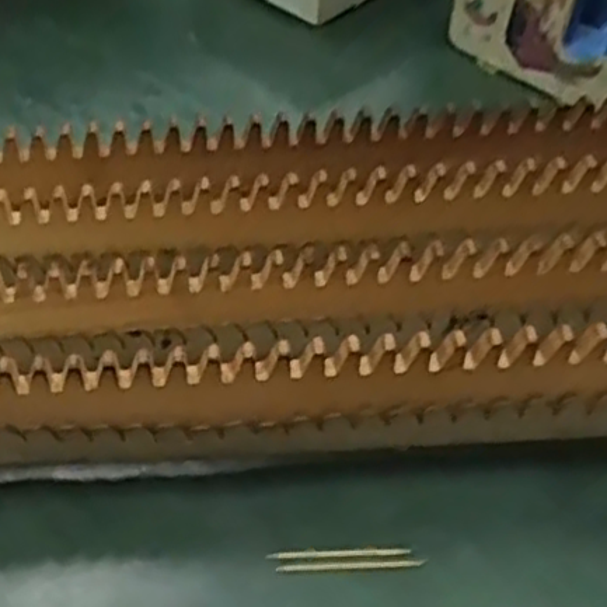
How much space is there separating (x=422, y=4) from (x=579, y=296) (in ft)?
1.190

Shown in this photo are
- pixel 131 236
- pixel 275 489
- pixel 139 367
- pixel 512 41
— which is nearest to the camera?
pixel 139 367

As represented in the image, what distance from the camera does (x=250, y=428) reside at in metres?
0.384

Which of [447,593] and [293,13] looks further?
[293,13]

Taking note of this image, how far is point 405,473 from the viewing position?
1.359 ft

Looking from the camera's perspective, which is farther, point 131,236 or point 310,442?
point 131,236

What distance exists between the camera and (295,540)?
0.392 metres

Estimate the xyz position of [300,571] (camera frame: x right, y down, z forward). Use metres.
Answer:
(-0.001, 0.115, 0.381)

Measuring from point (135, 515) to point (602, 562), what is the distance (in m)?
0.202

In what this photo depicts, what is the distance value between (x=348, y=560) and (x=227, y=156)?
216 mm

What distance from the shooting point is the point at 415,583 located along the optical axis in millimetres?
381

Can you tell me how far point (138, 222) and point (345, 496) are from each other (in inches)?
6.53

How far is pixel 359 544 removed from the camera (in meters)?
0.392

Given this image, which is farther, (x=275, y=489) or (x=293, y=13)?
(x=293, y=13)

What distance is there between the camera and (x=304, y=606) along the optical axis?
1.212ft

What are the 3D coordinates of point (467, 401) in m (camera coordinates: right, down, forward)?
(0.068, 0.043, 0.395)

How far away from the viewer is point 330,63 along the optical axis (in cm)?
67.8

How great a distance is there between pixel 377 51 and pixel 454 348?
1.210 ft

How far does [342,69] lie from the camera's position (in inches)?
26.60

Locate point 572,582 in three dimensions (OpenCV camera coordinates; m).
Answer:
(0.113, 0.118, 0.386)

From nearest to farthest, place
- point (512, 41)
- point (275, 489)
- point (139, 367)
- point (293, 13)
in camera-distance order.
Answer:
point (139, 367) < point (275, 489) < point (512, 41) < point (293, 13)

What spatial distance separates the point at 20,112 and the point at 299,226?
0.905 feet

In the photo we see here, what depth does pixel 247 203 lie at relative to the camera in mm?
452
